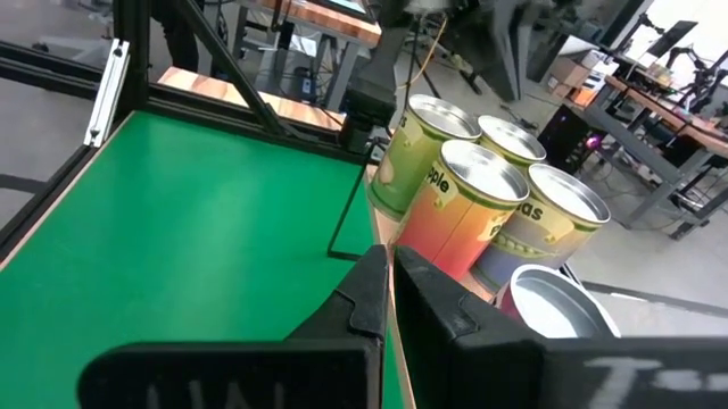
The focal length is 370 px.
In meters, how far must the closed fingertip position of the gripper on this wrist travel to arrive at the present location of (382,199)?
0.24

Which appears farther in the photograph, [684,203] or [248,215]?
[684,203]

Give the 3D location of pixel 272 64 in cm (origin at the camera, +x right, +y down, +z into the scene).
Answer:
(-62.8, -96.2, 255.3)

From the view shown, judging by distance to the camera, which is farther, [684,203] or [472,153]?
[684,203]

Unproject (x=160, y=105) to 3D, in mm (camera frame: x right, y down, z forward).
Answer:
(-317, -153, 575)

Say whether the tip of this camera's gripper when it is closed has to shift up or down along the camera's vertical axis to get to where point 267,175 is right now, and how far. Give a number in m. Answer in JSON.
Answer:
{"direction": "up", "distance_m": 0.060}

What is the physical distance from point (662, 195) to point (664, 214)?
0.39 meters

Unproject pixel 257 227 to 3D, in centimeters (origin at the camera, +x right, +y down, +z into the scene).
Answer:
(-13.5, 3.2, 47.4)

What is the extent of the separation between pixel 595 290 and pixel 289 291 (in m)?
2.27

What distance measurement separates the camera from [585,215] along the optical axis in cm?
26.4

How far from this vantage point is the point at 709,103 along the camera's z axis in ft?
10.10

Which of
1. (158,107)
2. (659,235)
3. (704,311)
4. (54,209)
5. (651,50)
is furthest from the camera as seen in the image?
(651,50)

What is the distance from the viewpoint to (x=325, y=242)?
19.55 inches

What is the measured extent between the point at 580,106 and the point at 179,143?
4079 millimetres

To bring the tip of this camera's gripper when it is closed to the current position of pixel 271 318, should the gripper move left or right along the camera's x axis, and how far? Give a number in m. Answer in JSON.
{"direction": "left", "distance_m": 0.106}

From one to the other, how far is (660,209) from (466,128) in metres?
3.60

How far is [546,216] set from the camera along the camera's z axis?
0.26 meters

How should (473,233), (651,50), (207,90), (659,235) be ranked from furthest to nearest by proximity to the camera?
(651,50)
(659,235)
(207,90)
(473,233)

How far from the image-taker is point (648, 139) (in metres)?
3.23

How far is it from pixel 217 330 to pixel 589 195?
1.152 ft

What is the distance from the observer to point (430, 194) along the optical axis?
257 millimetres

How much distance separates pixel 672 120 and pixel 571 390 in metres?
3.63

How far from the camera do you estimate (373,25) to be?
1.52m

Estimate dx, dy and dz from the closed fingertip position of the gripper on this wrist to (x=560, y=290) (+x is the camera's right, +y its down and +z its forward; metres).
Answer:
(0.102, 0.031, 0.100)

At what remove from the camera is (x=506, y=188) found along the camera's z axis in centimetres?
25.0

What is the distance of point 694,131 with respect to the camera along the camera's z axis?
8.420 ft

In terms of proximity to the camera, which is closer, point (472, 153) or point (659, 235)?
point (472, 153)
